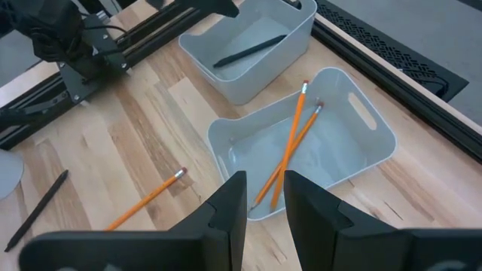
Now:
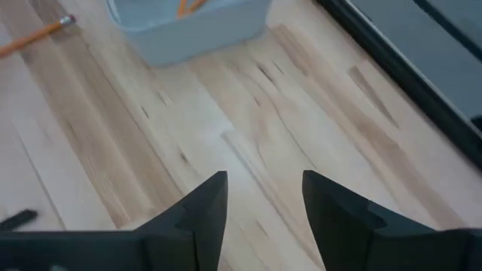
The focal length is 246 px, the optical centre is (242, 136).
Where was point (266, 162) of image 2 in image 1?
out of view
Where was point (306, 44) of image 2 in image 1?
[421, 177]
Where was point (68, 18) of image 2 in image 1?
[181, 171]
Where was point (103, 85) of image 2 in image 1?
hidden
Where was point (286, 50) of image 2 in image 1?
[399, 188]
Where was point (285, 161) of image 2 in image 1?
out of view
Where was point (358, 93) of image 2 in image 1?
out of view
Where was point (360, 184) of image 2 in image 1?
out of view
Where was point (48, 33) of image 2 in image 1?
[166, 186]
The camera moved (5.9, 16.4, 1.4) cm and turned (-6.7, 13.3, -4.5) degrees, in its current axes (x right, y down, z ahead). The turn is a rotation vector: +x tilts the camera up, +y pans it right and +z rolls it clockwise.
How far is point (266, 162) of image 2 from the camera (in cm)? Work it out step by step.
Match in image 1: out of view, so can't triangulate
Estimated depth ≈ 30.0 cm
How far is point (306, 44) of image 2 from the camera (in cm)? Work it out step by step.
Match in image 1: (421, 177)
Lens distortion: small
Without the rotation = (421, 177) rotated by (6.7, -13.3, 4.5) degrees = (341, 155)
Shift in y = 155 − 44 = 111 px
Pixels from centre = 155 − 136 = 19 px
Depth = (focal length × move down − pixels from centre × move ahead) / shift = (246 × 16.4 − 19 × 1.4) / 111 = (4034.4 − 26.6) / 111 = 4007.8 / 111 = 36.1 cm
